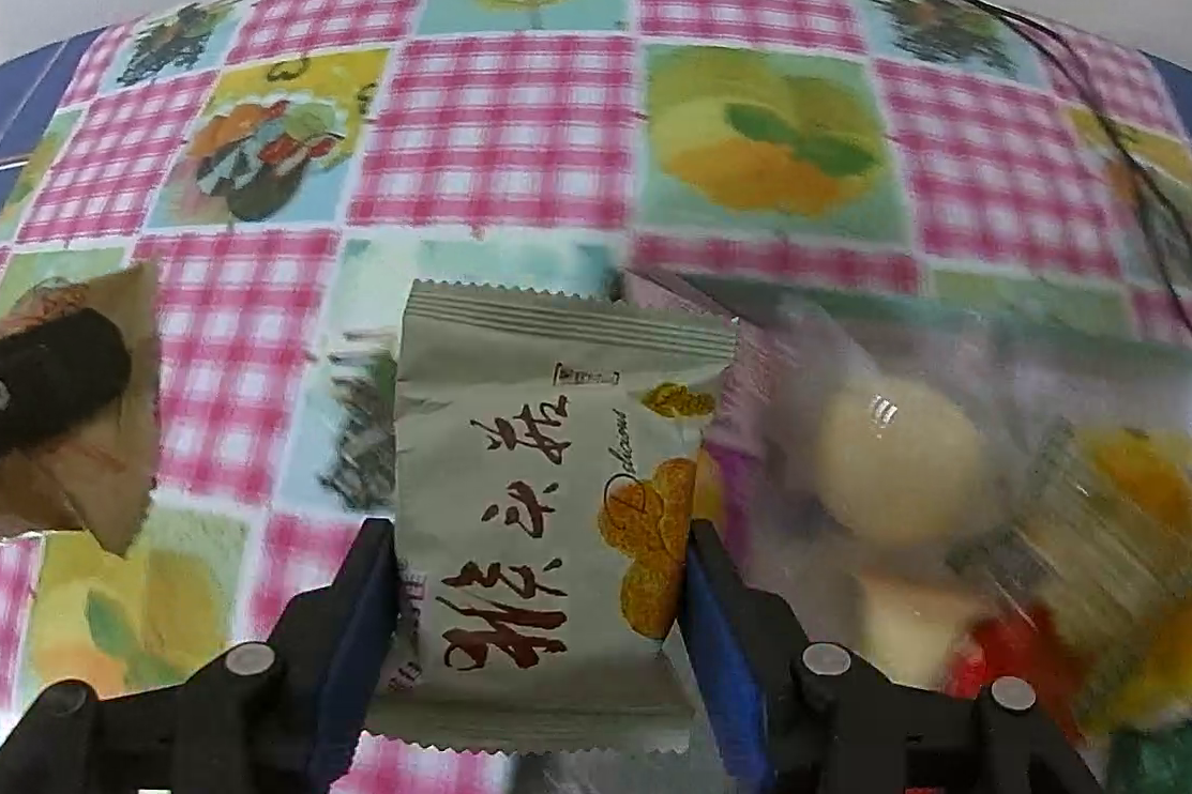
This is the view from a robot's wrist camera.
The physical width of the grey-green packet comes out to five centimetres.
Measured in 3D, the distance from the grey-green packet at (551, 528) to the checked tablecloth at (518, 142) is twenty-one centimetres.
